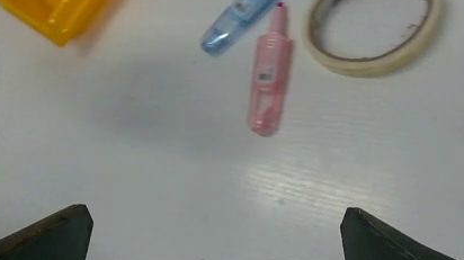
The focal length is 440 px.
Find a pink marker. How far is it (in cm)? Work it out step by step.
Position in the image: (271, 63)
Endpoints: (262, 135), (281, 3)
Size in the image = √((281 − 262)² + (135 − 3)²) = 133 px
Real size ≈ 11.5 cm
Distance = focal length × real size ÷ size in the image = 440 × 11.5 ÷ 133 = 38.0 cm
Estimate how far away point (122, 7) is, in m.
0.46
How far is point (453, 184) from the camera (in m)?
0.29
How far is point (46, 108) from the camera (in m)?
0.49
